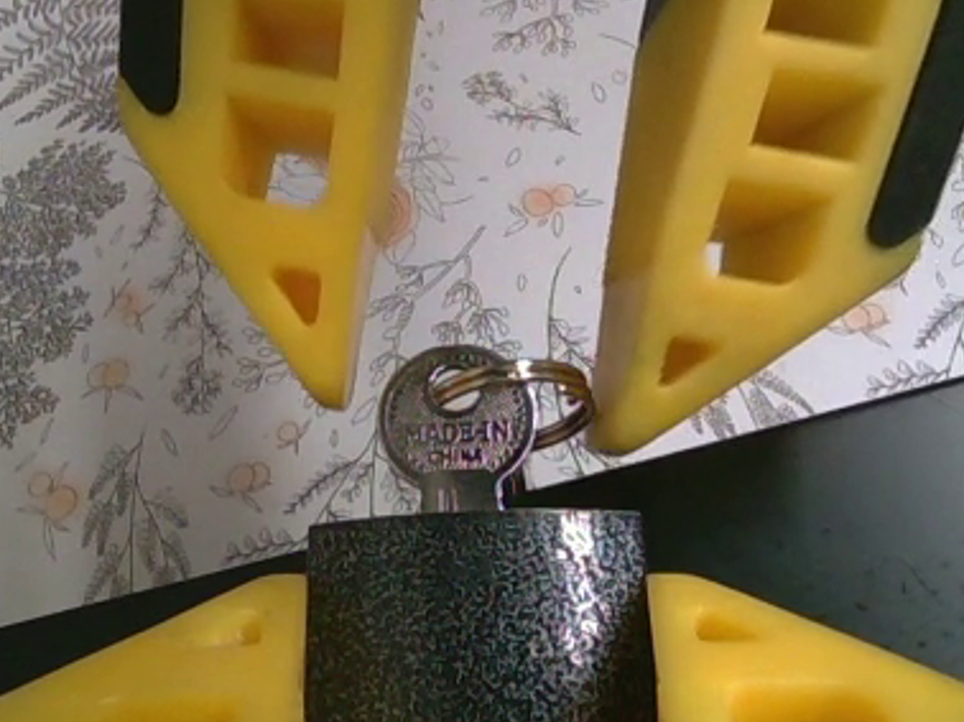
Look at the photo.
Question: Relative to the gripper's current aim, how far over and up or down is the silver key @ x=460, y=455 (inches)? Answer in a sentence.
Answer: You point straight at the silver key @ x=460, y=455 after moving 0.1 inches left and 0.4 inches up.

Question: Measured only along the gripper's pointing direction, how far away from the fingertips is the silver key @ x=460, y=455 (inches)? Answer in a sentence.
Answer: Projected onto the approach axis, the distance from the fingertips to the silver key @ x=460, y=455 comes to 0.5 inches.

